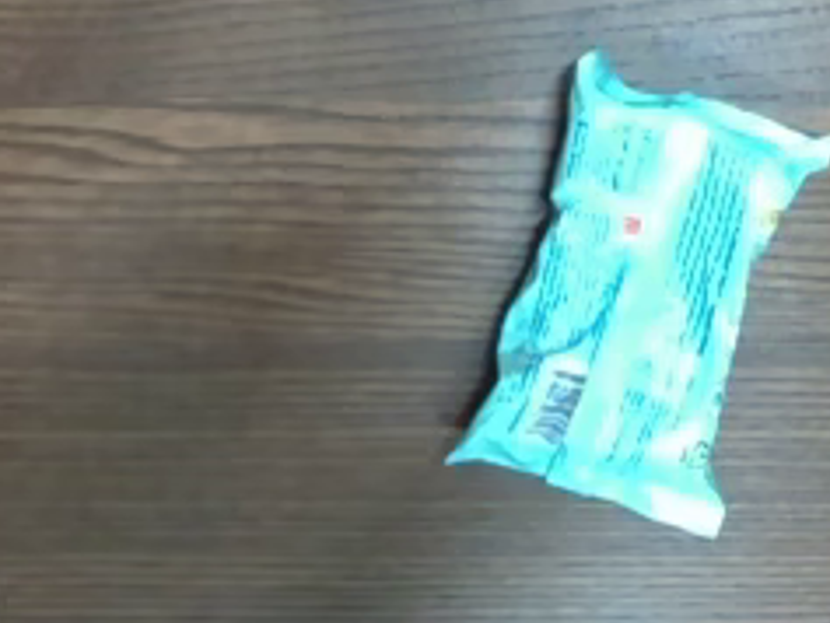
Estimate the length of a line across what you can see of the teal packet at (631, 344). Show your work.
Actual span ≈ 12.0 cm
Edges: (584, 491), (711, 102)
Span in pixels = √((711 - 584)² + (491 - 102)²) = 409 px
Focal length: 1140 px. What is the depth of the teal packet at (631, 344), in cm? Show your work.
Distance from the camera = focal length × actual span / span in pixels = 1140 × 12.0 / 409 = 33.4 cm
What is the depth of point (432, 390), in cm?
35.3
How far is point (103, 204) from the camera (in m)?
0.34
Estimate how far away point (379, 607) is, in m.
0.36
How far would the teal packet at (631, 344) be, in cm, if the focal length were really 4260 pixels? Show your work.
Distance from the camera = focal length × actual span / span in pixels = 4260 × 12.0 / 409 = 125.0 cm
